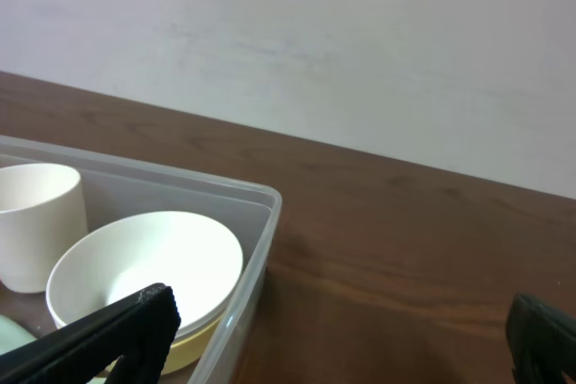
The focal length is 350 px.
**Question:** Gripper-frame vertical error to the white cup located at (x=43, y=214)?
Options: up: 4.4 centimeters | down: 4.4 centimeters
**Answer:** down: 4.4 centimeters

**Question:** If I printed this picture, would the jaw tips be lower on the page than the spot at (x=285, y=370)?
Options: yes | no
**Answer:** no

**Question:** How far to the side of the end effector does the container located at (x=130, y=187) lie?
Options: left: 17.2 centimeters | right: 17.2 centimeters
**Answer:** left: 17.2 centimeters

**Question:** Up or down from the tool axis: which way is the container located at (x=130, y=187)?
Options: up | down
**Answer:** down

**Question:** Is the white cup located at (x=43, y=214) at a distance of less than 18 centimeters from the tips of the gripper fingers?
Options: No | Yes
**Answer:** No

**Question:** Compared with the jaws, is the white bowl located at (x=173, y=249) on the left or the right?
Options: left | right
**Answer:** left

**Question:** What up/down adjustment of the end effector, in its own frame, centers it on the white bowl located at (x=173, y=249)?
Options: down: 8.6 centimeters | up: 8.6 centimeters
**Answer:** down: 8.6 centimeters

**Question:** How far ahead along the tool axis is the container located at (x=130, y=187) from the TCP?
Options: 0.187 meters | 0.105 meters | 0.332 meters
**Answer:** 0.187 meters

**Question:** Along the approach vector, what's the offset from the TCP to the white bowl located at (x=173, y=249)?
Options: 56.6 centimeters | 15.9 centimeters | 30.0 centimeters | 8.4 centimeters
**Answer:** 15.9 centimeters

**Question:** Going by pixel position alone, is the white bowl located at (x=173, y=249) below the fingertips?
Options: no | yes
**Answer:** no

